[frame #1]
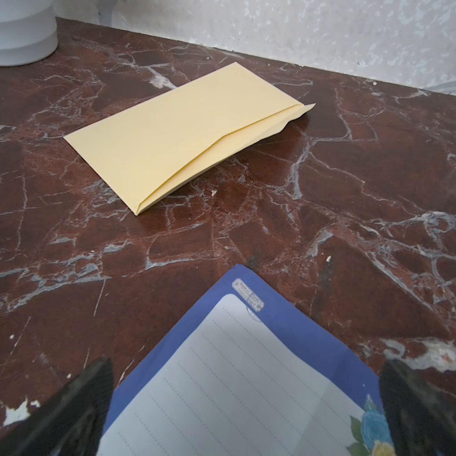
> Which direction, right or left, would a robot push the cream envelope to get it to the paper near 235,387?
Right
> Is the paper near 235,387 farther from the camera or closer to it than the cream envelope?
Closer
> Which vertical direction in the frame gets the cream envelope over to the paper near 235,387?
Down
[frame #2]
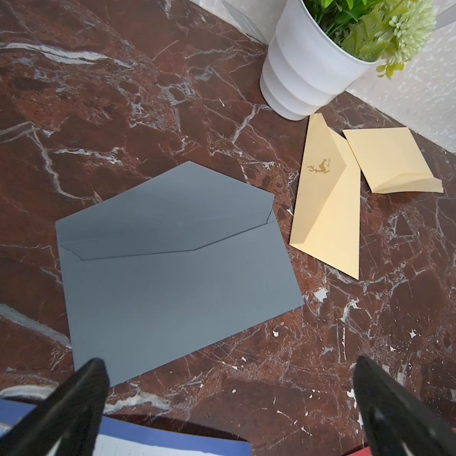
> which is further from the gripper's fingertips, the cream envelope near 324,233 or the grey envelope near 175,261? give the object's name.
The cream envelope
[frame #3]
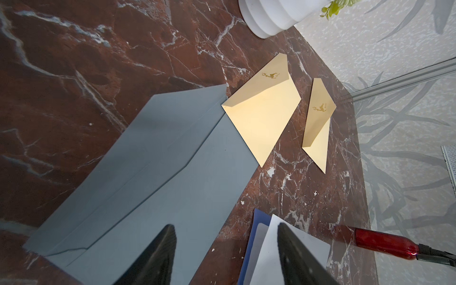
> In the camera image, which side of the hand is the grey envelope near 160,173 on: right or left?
Left
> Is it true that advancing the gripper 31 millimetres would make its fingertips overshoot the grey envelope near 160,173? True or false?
False
